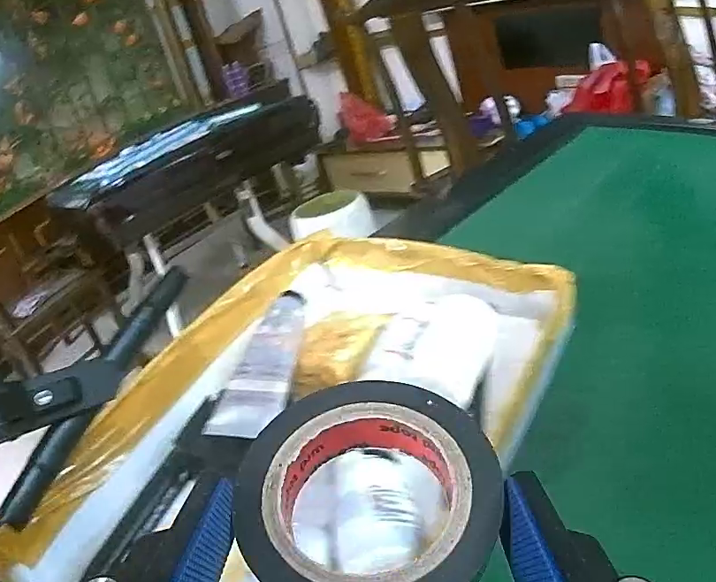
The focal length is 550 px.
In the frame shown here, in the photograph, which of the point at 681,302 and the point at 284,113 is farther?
the point at 284,113

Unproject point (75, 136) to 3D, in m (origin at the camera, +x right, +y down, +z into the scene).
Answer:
(-1.464, -0.838, 2.501)

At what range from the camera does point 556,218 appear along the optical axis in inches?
16.81

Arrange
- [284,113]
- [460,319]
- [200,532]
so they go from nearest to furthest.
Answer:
1. [200,532]
2. [460,319]
3. [284,113]

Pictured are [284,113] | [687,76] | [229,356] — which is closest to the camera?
[229,356]

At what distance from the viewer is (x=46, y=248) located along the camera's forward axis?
2.247 m

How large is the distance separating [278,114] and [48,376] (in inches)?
67.00

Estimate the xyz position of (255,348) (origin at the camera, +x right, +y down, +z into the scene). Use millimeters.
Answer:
(-53, 29, 274)

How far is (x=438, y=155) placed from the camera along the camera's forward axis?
2181 millimetres

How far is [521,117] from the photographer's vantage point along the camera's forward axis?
2238 millimetres

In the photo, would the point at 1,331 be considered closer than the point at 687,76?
No

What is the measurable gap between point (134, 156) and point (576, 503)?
1764 millimetres

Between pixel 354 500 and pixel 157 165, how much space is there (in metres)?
1.531

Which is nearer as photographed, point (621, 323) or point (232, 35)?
point (621, 323)

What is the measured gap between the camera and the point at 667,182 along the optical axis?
43.6 cm

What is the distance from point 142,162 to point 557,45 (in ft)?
5.599

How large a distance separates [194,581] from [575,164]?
21.45 inches

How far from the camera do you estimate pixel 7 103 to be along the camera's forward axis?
2.193 meters

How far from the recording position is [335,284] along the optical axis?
1.209ft

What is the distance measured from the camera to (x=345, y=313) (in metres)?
0.335

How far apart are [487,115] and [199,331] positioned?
227.6 centimetres

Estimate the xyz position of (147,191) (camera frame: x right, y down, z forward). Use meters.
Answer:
(-0.613, -0.300, 1.496)

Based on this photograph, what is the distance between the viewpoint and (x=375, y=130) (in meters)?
2.589
